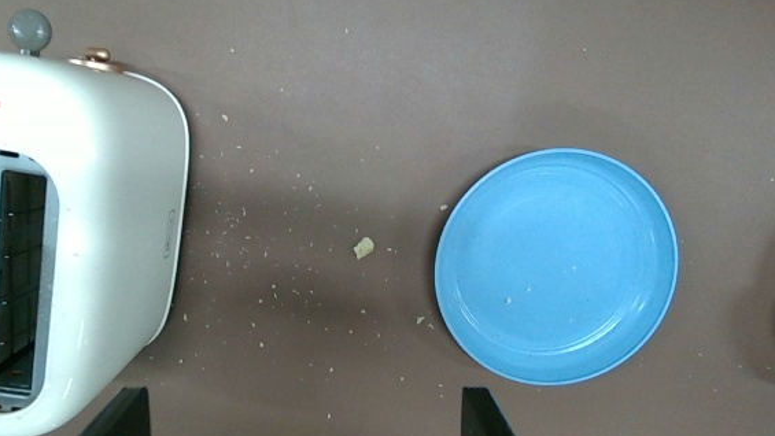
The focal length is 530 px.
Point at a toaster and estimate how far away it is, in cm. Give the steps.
Position in the image: (69, 151)
Edge pixels: (43, 17), (43, 432)
Size in the image = 432 − 17 = 415 px
True size ≈ 23.9 cm
Distance from the camera = focal length × true size ÷ size in the image = 530 × 23.9 ÷ 415 = 30.5 cm
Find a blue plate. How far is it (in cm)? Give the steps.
Position in the image: (557, 268)
Edge pixels: (435, 267), (676, 267)
Size in the image = 676 − 435 = 241 px
True size ≈ 19.8 cm
Distance from the camera = focal length × true size ÷ size in the image = 530 × 19.8 ÷ 241 = 43.5 cm
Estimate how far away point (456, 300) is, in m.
0.449
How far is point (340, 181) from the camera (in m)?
0.446
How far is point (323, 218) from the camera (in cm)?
45.0
